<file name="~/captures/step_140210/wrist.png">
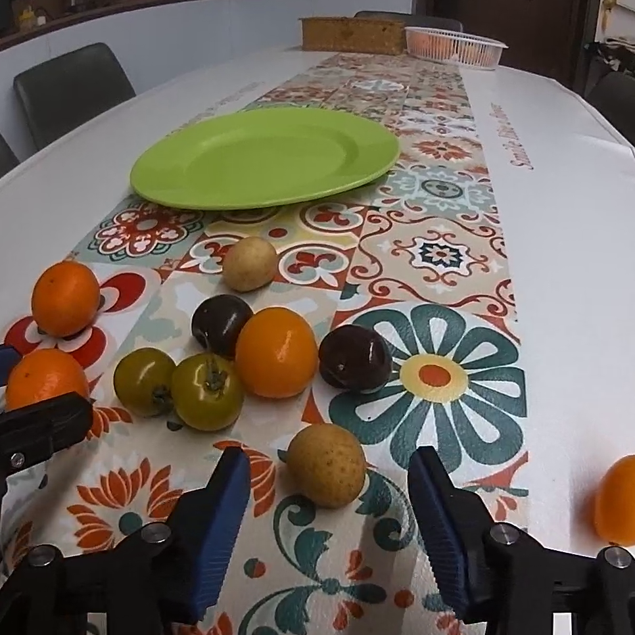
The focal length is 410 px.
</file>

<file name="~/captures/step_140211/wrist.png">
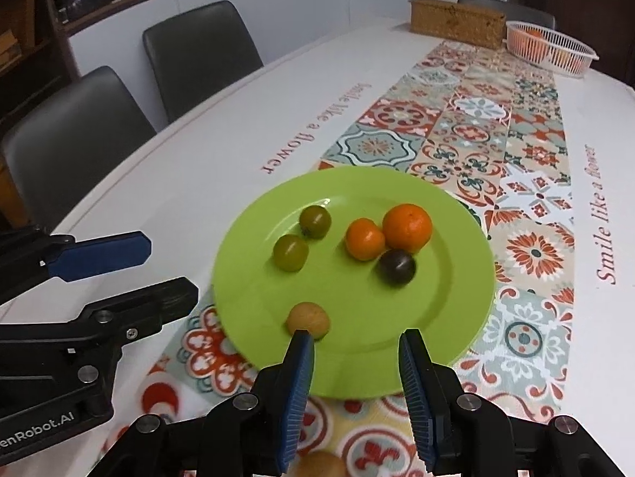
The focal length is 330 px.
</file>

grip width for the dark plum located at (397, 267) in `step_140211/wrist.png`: 3 cm
